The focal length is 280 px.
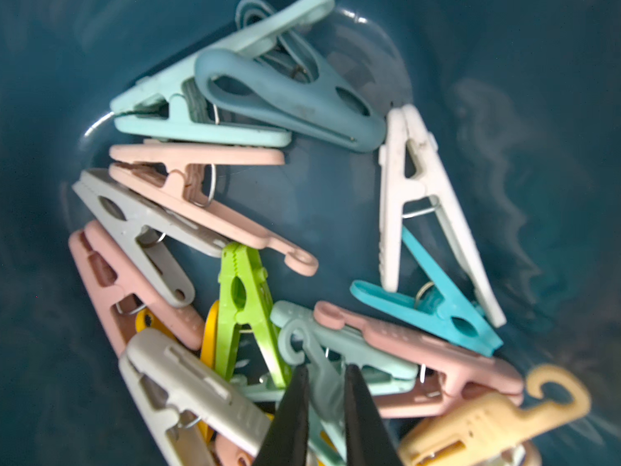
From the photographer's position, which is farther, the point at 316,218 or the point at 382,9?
the point at 316,218

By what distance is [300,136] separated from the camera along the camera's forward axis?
0.311 feet

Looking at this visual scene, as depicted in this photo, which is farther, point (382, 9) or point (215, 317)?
point (215, 317)

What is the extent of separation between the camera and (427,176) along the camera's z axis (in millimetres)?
87

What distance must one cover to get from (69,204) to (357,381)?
11.4 cm

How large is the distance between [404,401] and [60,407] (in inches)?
4.46

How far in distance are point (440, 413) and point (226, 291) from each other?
0.087 m

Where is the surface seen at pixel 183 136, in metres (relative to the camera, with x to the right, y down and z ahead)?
(-0.039, -0.028, 0.088)

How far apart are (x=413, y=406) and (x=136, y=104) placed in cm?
13.4

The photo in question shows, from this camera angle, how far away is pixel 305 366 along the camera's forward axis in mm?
99

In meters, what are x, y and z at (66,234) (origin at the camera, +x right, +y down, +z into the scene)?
(-0.086, 0.000, 0.104)

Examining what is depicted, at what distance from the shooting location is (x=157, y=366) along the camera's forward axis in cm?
9.3

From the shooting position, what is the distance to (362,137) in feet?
0.283

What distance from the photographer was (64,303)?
10.0cm

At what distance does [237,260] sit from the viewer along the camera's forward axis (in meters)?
0.097

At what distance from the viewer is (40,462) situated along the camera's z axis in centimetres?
8.5

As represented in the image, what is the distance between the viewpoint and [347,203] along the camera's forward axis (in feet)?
0.327

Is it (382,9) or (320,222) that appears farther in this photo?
(320,222)

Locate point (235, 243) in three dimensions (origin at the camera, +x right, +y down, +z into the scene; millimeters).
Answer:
(-26, 3, 98)

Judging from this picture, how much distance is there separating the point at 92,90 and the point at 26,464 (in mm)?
102

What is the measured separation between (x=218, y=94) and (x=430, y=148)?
0.212 ft
